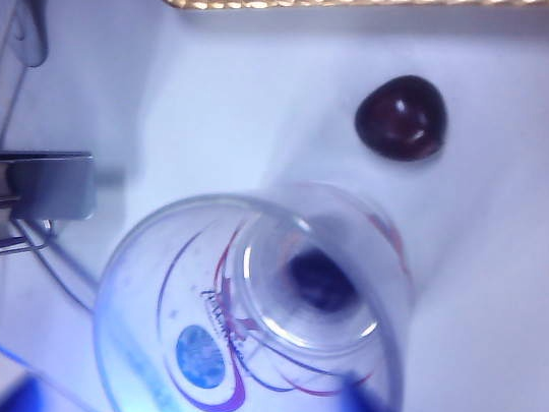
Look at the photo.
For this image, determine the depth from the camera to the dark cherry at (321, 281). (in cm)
Its depth is about 18.7cm.
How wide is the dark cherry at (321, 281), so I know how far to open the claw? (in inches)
About 1.1in across.
